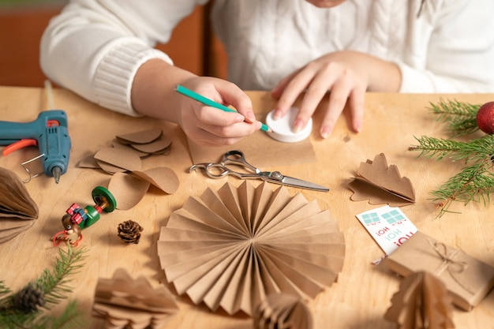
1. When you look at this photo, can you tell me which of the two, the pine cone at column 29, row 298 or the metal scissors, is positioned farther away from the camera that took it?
the metal scissors
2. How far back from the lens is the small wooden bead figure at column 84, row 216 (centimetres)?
96.7 cm
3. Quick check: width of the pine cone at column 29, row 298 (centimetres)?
2.7 cm
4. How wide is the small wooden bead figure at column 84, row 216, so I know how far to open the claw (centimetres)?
3.2 cm
